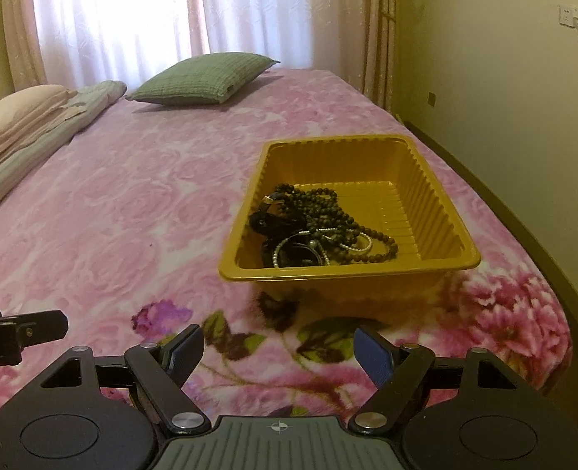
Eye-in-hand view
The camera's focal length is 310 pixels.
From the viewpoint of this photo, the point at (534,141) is 100.3 cm away.
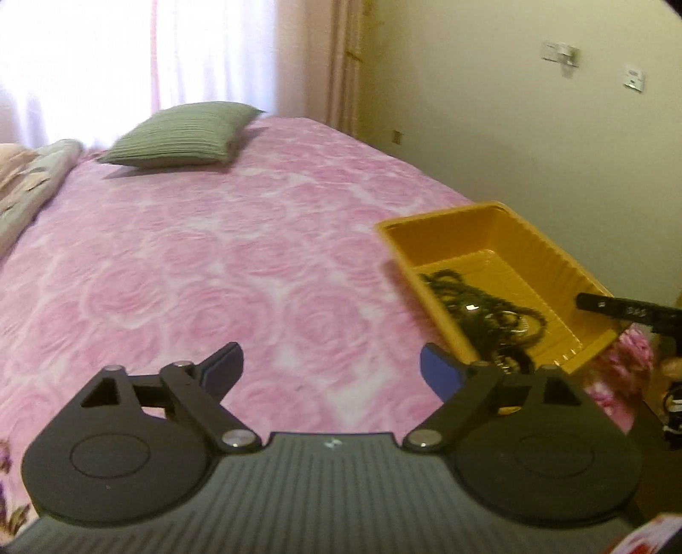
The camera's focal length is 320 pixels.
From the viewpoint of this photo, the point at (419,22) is 142.5 cm away.
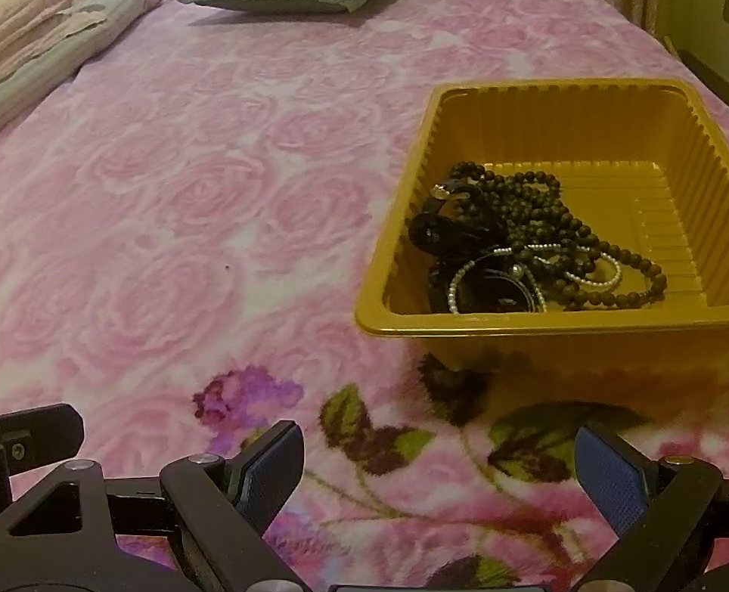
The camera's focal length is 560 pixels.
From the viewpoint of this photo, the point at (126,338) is 35.3 cm away.
